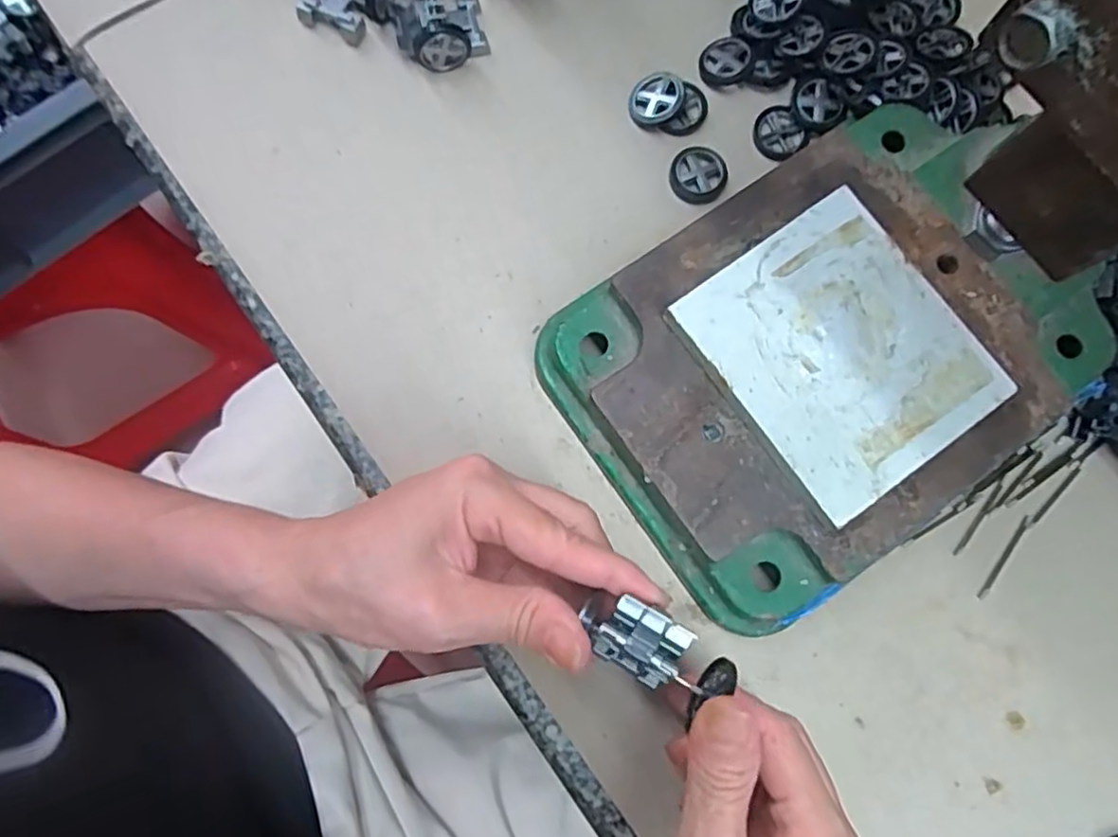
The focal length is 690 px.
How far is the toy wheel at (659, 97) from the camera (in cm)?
33.9
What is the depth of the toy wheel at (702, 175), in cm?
33.6
